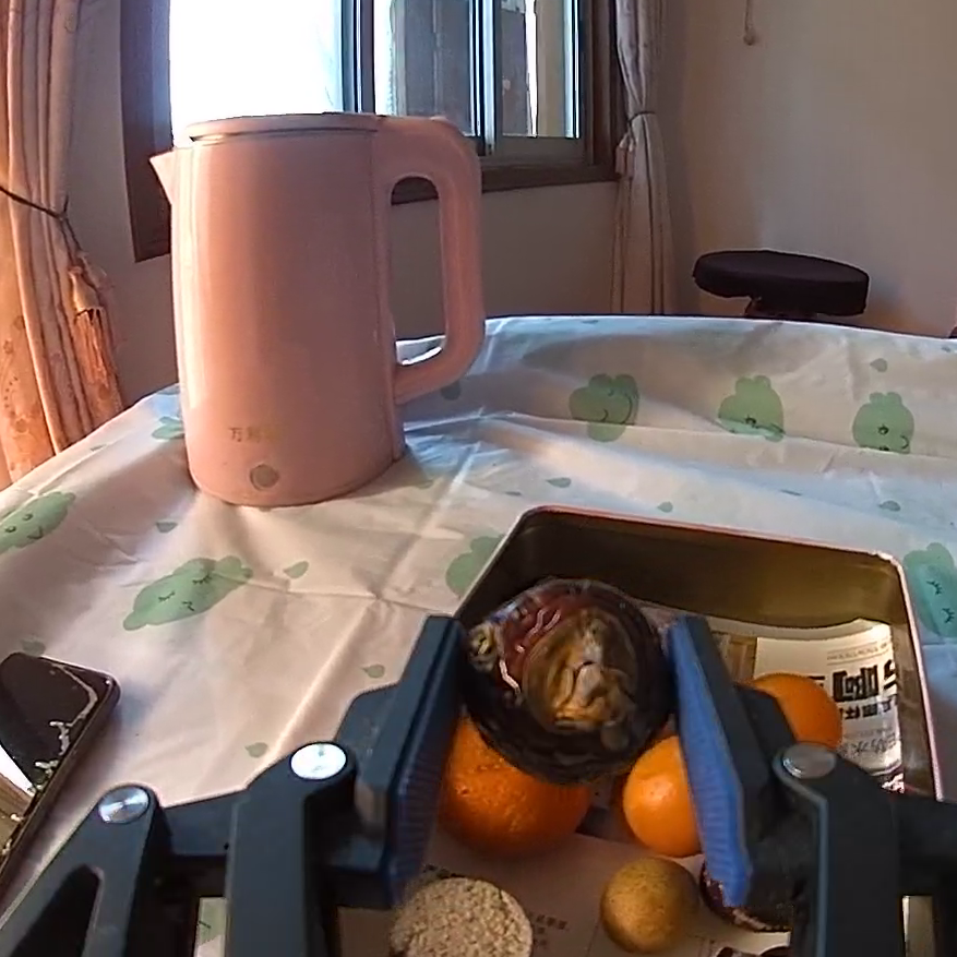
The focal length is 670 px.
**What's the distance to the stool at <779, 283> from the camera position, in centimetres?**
194.6 cm

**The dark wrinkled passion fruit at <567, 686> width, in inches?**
1.4 in

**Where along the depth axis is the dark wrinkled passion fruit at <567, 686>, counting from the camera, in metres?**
0.102 m

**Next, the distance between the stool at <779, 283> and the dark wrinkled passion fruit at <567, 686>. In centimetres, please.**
205.3 cm

